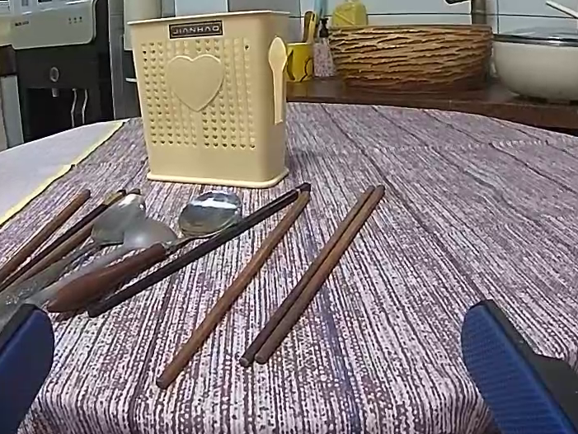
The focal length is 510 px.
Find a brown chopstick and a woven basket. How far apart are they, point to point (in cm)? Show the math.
Brown chopstick: at (253, 267), depth: about 29.7 cm
Woven basket: at (441, 54), depth: about 96.2 cm
Difference across the image: about 46.5 cm
Depth difference = 96.2 - 29.7 = 66.5 cm
Straight-line distance = sqrt(difference across the image^2 + depth difference^2) = sqrt(46.5^2 + 66.5^2) = 81.1 cm
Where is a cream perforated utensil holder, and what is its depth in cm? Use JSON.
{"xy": [203, 69], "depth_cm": 44.3}
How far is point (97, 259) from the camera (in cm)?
31.5
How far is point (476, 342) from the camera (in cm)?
10.3
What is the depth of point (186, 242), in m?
0.340
